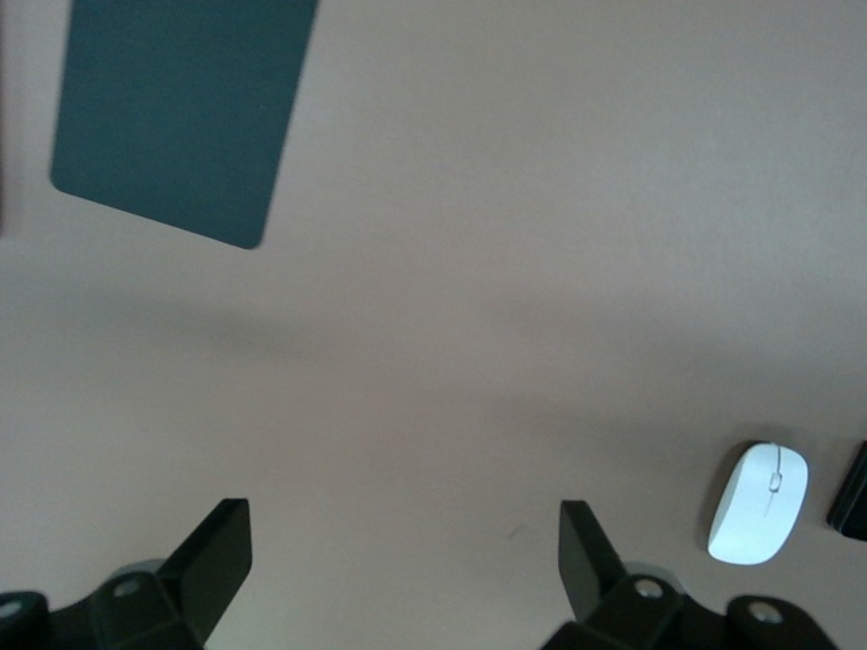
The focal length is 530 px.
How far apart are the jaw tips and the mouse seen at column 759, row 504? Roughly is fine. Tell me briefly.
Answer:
Close to 38 cm.
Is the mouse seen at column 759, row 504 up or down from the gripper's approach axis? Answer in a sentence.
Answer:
Move the gripper down.
